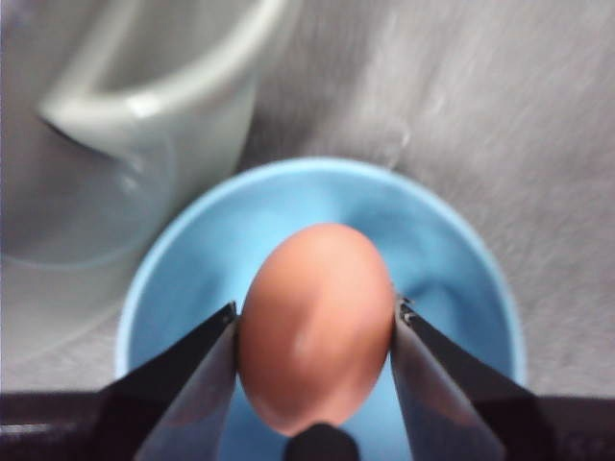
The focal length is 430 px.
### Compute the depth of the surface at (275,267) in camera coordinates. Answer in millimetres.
Roughly 112 mm

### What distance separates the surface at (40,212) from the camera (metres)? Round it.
Roughly 0.09 m

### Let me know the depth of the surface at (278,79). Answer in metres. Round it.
Roughly 0.20 m

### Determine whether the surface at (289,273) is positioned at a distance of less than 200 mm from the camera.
Yes

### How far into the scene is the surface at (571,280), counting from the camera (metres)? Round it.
Roughly 0.18 m

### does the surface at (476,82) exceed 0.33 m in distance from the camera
No

